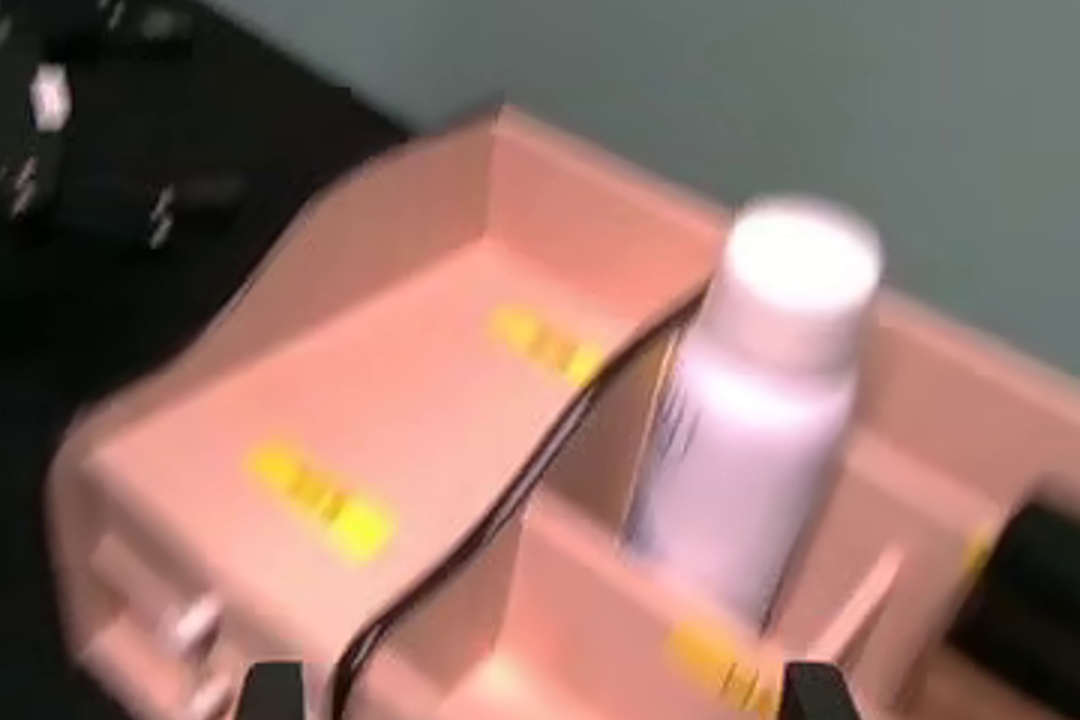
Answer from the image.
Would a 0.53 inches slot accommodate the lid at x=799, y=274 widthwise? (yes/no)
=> no
